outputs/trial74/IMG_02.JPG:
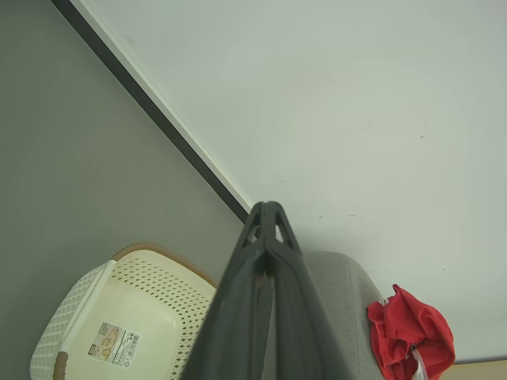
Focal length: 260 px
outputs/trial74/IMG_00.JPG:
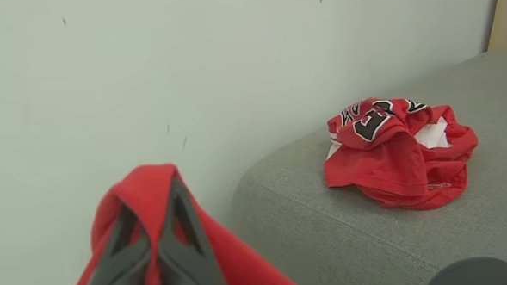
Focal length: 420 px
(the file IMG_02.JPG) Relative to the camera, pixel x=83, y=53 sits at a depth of 58 centimeters.
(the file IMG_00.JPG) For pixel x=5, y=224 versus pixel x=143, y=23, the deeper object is pixel x=143, y=23.
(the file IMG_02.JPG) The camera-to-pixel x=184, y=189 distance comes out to 71 centimeters.
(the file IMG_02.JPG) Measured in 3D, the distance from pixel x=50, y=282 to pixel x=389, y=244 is 88 centimeters.
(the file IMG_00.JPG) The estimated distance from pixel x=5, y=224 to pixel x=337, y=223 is 47 centimeters.
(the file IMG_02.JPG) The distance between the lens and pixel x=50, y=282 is 40 centimeters.
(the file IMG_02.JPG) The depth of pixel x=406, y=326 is 53 centimeters.
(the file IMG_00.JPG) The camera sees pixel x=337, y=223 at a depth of 59 centimeters.
